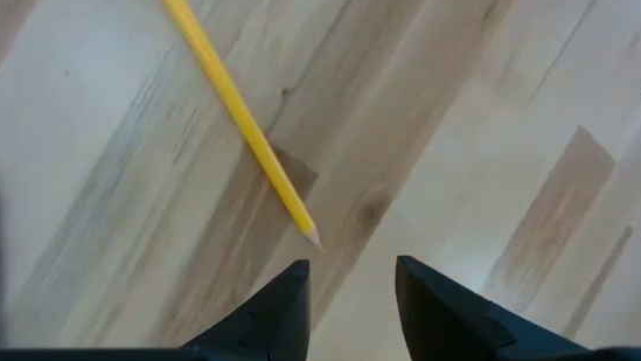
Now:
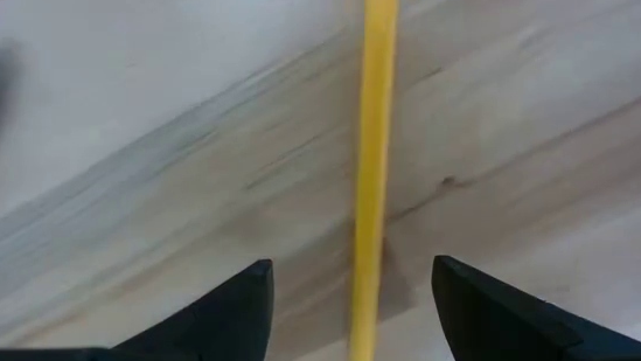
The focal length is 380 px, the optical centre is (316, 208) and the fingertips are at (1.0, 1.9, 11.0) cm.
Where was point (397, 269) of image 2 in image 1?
[291, 159]
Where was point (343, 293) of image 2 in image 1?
[271, 193]
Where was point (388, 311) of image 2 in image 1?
[304, 190]
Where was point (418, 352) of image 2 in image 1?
[339, 202]
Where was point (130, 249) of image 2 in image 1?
[129, 237]
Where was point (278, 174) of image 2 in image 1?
[188, 142]
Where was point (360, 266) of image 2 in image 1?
[270, 173]
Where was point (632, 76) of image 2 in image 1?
out of view
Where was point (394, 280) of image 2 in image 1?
[294, 167]
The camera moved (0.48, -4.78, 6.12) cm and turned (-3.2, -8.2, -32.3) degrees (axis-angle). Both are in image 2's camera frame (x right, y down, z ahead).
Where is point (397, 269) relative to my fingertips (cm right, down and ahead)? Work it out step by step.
Same point in image 1: (291, 159)
Lens distortion: small
Corrected for the turn = (291, 159) rotated by (3.2, 8.2, 32.3) degrees = (379, 147)
Disparity in y = 147 − 269 = -122 px
Pixels from centre = 147 − 208 = -61 px
Depth = (focal length × move down − pixels from centre × move ahead) / disparity = (380 × (-4.78) − (-61) × 6.12) / (-122) = (-1816.4 − (-373.32)) / (-122) = -1443.08 / (-122) = 11.8 cm
Right of the camera = (x − centre x) × depth / focal length = (397 − 316) × 11.8 / 380 = 2.5 cm
Down from the camera = (y − centre y) × depth / focal length = (269 − 208) × 11.8 / 380 = 1.9 cm
Offset = (right, down, depth) − fingertips = (2.5, 1.9, 11.8) − (1.0, 1.9, 11.0) = (1.5, 0.0, 0.8) cm
Is that point where the fingertips would close? maybe
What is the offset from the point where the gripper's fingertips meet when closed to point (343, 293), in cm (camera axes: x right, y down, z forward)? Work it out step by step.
Same point in image 1: (271, 193)
Lens distortion: small
Corrected for the turn = (271, 193) rotated by (3.2, 8.2, 32.3) degrees = (344, 166)
Disparity in y = 166 − 293 = -127 px
Pixels from centre = 166 − 208 = -42 px
Depth = (focal length × move down − pixels from centre × move ahead) / disparity = (380 × (-4.78) − (-42) × 6.12) / (-127) = (-1816.4 − (-257.04)) / (-127) = -1559.36 / (-127) = 12.3 cm
Right of the camera = (x − centre x) × depth / focal length = (343 − 316) × 12.3 / 380 = 0.9 cm
Down from the camera = (y − centre y) × depth / focal length = (293 − 208) × 12.3 / 380 = 2.8 cm
Offset = (right, down, depth) − fingertips = (0.9, 2.8, 12.3) − (1.0, 1.9, 11.0) = (-0.1, 0.9, 1.3) cm
Is that point where the fingertips would close? maybe
